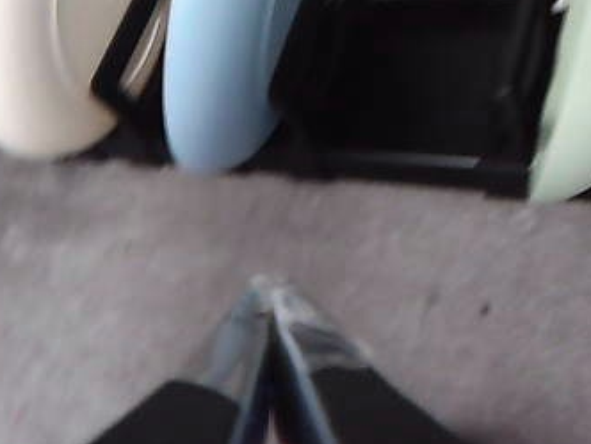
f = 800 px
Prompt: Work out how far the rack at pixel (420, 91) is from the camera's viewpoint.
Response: 42.4 cm.

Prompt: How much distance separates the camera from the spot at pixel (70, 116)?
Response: 43.6 cm.

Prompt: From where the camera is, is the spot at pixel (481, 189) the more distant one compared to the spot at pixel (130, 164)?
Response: No.

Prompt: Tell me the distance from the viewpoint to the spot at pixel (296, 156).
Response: 41.7 cm.

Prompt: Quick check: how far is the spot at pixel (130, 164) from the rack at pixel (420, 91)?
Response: 19.6 cm.

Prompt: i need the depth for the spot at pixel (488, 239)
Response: 37.4 cm.

